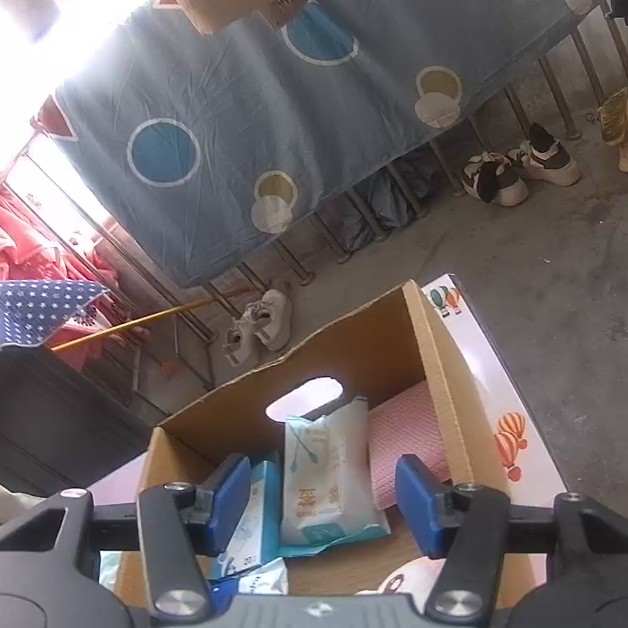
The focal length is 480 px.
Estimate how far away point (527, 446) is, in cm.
33.4
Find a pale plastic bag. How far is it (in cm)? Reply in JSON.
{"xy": [328, 508], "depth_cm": 37.6}
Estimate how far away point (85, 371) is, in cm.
162.0
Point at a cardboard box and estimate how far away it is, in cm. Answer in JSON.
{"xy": [395, 343], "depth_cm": 38.9}
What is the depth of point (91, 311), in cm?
161.0
